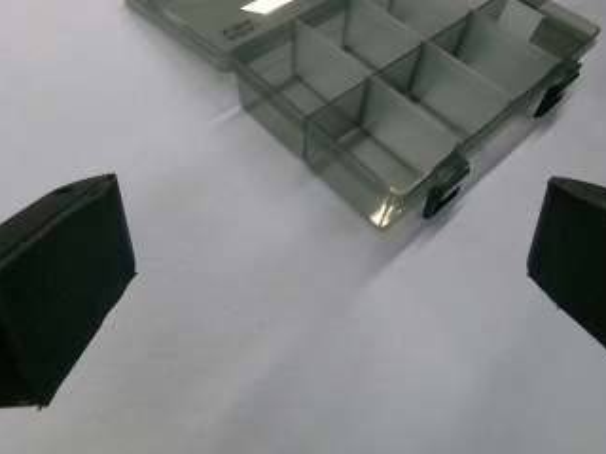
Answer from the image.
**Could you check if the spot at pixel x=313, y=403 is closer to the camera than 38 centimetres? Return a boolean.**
True

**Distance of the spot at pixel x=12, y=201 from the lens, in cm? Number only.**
22.4

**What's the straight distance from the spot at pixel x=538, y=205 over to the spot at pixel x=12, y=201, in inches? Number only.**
11.7

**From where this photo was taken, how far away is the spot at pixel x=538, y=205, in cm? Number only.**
23.9

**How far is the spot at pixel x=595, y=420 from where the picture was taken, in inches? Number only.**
7.2

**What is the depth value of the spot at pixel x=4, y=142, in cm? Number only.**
24.3

